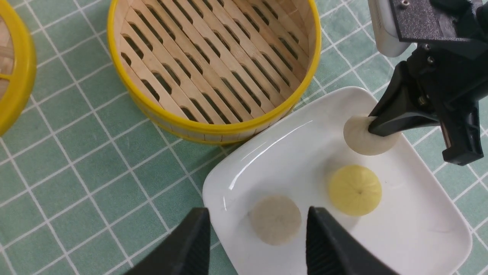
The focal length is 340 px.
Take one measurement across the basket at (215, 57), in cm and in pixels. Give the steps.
Actual span ≈ 19.7 cm
Opposite edges: (117, 71), (314, 71)
Span in the image = 314 − 117 = 197 px
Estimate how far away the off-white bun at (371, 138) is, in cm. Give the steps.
Actual span ≈ 5.3 cm
Opposite edges: (346, 122), (389, 149)
Span in the image = √((389 − 346)² + (149 − 122)²) = 51 px
Depth = focal length × actual span ÷ span in the image = 340 × 5.3 ÷ 51 = 35.3 cm
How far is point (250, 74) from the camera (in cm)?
39.7
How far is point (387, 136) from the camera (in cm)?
35.8
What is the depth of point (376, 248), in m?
0.383
